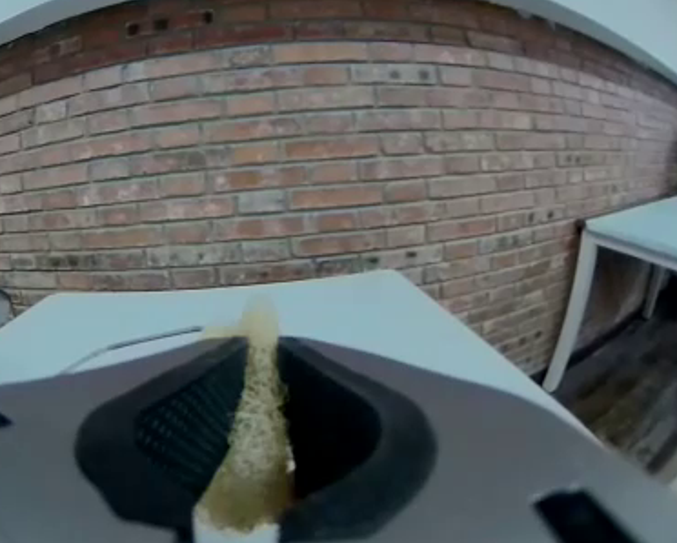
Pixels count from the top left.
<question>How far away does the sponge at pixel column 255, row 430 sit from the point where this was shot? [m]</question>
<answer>That's 0.104 m.</answer>
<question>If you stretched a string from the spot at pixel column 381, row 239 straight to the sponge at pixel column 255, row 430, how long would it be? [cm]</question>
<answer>Just about 64.9 cm.</answer>
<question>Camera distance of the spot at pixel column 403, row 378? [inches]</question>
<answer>I'd estimate 3.4 in.</answer>
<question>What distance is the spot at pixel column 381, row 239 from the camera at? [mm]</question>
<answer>The depth is 721 mm.</answer>
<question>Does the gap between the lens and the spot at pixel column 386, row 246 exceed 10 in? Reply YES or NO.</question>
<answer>YES</answer>
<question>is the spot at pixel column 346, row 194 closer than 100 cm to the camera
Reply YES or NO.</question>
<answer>YES</answer>
